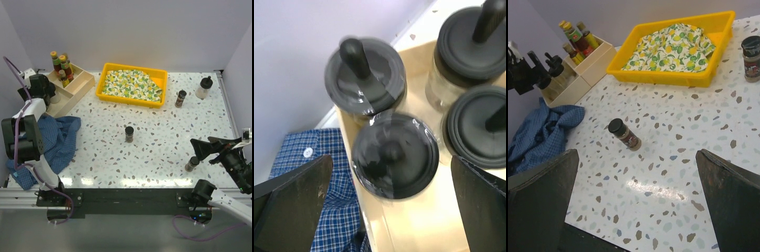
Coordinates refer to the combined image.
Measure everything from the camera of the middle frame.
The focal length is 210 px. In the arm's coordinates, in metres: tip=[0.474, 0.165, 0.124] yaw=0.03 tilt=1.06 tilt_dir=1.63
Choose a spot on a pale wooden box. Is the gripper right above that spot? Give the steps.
Pale wooden box: at (414, 225)
Spot straight below the gripper: (390, 161)
Offset right in the image ≈ 0.020 m
Offset up in the image ≈ -0.068 m
Image right, in the arm's axes = (cos(yaw), sin(yaw)) = (cos(0.03), sin(0.03)) = (1.000, 0.030)
Image up, in the arm's axes = (-sin(yaw), cos(yaw)) = (-0.030, 1.000)
Move = offset right * image right + offset up * image up = 0.020 * (1.000, 0.030) + (-0.068) * (-0.030, 1.000) = (0.022, -0.067) m
Goal = tip + move = (0.474, 0.165) + (0.022, -0.067) = (0.496, 0.098) m
Length of the move = sqrt(0.022^2 + (-0.067)^2) = 0.071 m
Lined up (within 0.02 m)? 0.071 >= 0.02, so no
